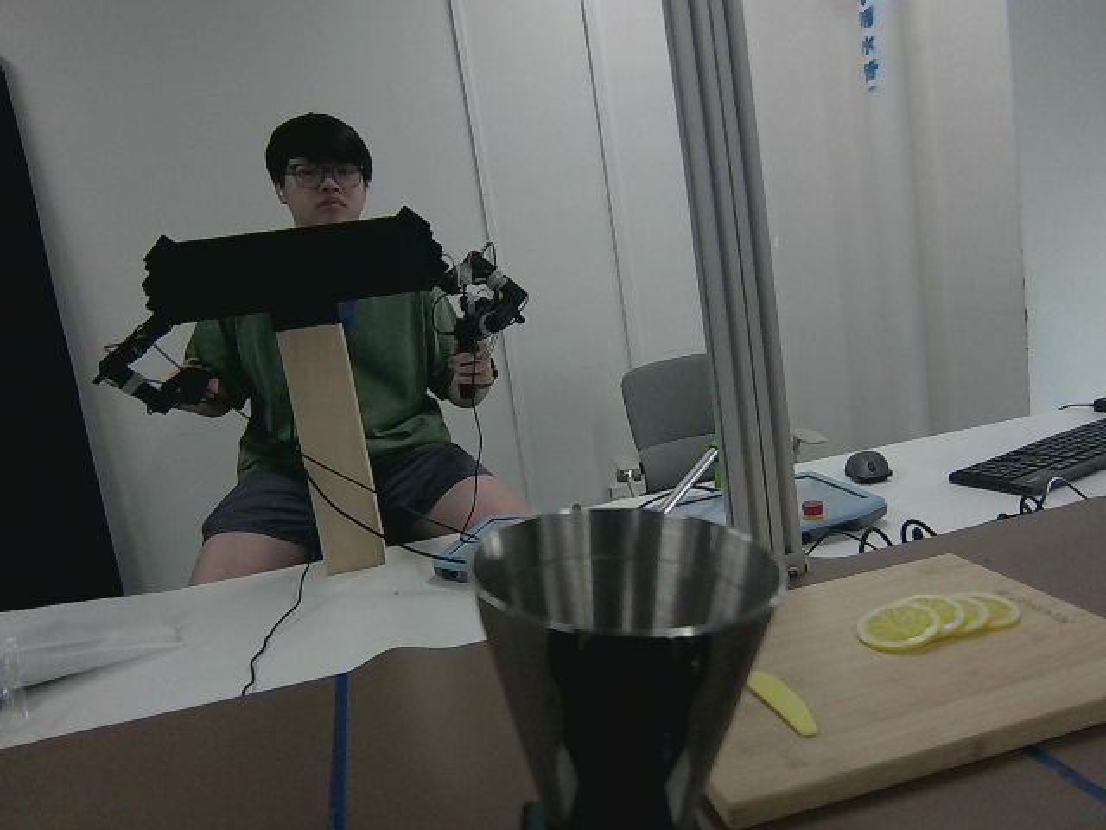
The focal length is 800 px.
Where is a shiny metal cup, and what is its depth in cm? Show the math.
Pixel: (584, 678)
Edge pixels: (496, 670), (749, 670)
Apparent size = 749 - 496 = 253 px
Real size ~ 6.3 cm
Depth = focal length * real size / apparent size = 800 * 6.3 / 253 = 19.9 cm
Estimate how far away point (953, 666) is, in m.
0.536
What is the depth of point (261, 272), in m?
1.191
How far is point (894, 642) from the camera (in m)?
0.568
